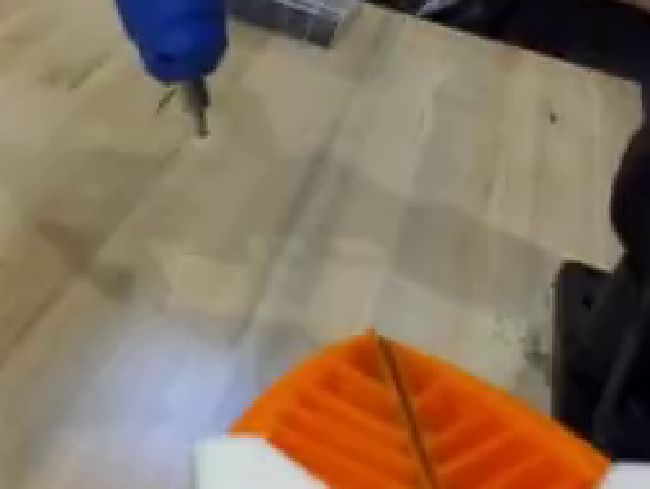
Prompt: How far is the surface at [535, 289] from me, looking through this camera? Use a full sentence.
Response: Relative to the camera, the surface at [535, 289] sits at a depth of 57.7cm.

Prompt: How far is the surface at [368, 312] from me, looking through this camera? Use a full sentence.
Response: Relative to the camera, the surface at [368, 312] sits at a depth of 51.1cm.

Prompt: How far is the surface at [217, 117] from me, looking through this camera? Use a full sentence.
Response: Relative to the camera, the surface at [217, 117] sits at a depth of 66.0cm.

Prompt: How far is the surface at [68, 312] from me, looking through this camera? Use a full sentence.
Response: Relative to the camera, the surface at [68, 312] sits at a depth of 43.7cm.

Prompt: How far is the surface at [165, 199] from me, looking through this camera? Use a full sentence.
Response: Relative to the camera, the surface at [165, 199] sits at a depth of 54.9cm.

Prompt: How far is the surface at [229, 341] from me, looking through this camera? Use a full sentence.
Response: Relative to the camera, the surface at [229, 341] sits at a depth of 45.5cm.

